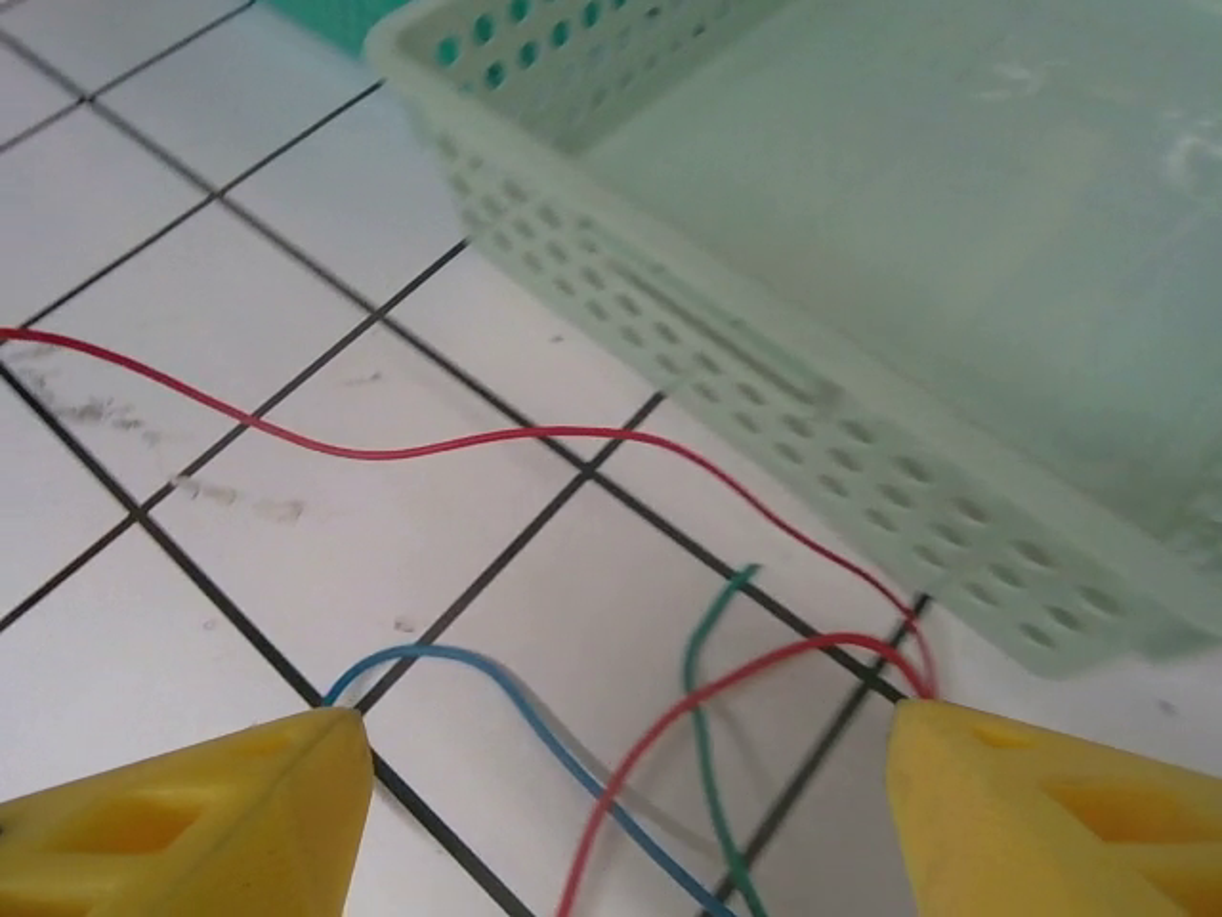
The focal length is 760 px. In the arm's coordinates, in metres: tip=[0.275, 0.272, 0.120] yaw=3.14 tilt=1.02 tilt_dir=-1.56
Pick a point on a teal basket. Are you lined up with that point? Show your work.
Teal basket: pixel (346, 27)
Spot straight below the gripper: (642, 836)
Gap right in the picture: about -0.108 m
Gap up in the picture: about 0.292 m
Picture right, in the arm's axes = (cos(yaw), sin(yaw)) = (cos(3.14), sin(3.14)) = (-1.000, 0.002)
Picture up, in the arm's axes = (-sin(yaw), cos(yaw)) = (-0.002, -1.000)
Move = gap right * picture right + gap up * picture up = -0.108 * (-1.000, 0.002) + 0.292 * (-0.002, -1.000) = (0.107, -0.292) m
Goal = tip + move = (0.275, 0.272) + (0.107, -0.292) = (0.382, -0.020) m
Length of the move = sqrt(0.107^2 + (-0.292)^2) = 0.311 m
Lined up (within 0.02 m)? 0.311 >= 0.02, so no
